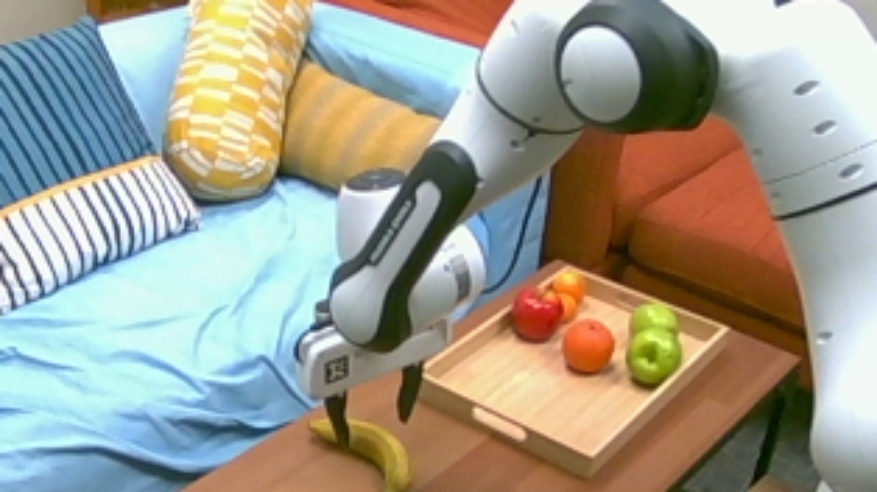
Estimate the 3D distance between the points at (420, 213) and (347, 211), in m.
0.18
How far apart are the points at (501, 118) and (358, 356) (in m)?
0.40
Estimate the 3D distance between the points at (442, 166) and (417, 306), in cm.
16.4
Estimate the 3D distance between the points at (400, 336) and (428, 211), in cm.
14.5
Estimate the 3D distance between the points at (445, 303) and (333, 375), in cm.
19.8
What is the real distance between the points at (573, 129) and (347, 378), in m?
0.44
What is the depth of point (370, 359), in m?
1.29
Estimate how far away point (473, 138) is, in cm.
96.6
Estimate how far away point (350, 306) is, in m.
1.09
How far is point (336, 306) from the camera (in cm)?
111.0
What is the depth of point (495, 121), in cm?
95.2
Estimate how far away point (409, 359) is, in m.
1.32
